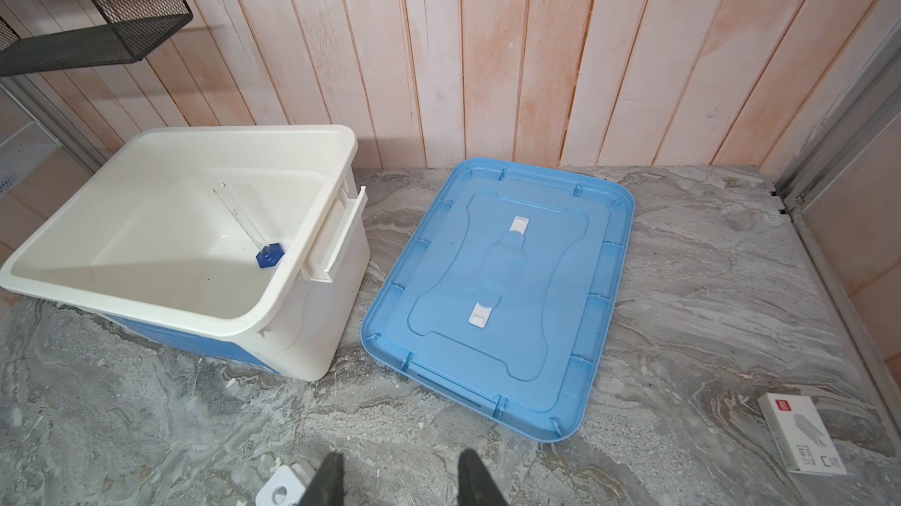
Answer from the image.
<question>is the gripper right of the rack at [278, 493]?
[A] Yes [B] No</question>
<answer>A</answer>
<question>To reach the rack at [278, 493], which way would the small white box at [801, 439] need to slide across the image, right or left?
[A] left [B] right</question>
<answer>A</answer>
